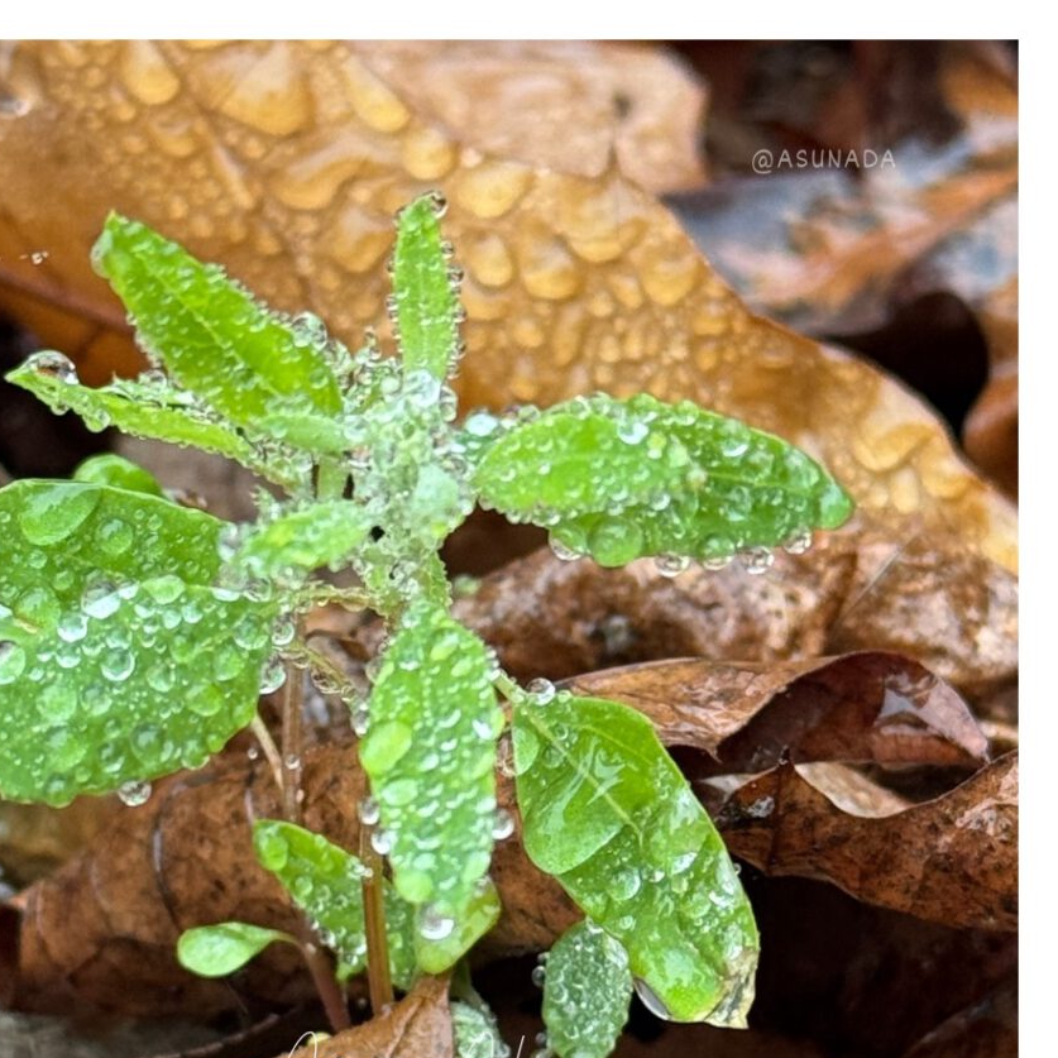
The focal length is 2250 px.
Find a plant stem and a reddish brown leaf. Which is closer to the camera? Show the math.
Plant stem: at (291, 813), depth ~ 17.1 cm
Reddish brown leaf: at (331, 214), depth ~ 20.8 cm
Comparison: 17.1 < 20.8
Answer: plant stem
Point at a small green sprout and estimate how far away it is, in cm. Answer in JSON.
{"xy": [439, 700], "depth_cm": 14.5}
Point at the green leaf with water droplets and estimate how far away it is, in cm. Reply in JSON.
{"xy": [657, 480], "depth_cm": 14.6}
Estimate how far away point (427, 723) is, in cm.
14.4
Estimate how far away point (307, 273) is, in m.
0.208
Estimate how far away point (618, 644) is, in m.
0.192
